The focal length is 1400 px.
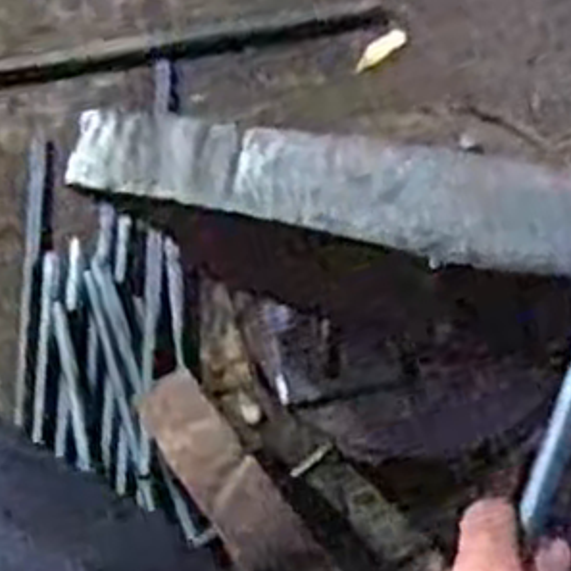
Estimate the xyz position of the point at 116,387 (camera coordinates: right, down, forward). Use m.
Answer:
(-0.108, 0.065, 0.892)

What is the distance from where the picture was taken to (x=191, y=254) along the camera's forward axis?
0.748m

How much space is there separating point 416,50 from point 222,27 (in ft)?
0.460

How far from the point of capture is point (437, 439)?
701 mm

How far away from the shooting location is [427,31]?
0.999 metres

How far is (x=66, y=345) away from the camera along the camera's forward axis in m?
0.912

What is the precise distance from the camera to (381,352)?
0.713 m

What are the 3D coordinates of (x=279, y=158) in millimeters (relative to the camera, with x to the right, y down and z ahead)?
(-2, -51, 575)

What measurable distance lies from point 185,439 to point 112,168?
0.651 feet

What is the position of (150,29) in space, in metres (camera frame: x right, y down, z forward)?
(-0.096, -0.182, 1.017)

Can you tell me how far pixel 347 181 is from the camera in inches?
22.47

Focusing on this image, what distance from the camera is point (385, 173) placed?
569 millimetres

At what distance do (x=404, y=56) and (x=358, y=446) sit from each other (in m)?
0.373

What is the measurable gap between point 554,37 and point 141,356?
36.9 cm

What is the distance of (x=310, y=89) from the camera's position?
0.986 meters

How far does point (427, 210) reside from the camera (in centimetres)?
56.3
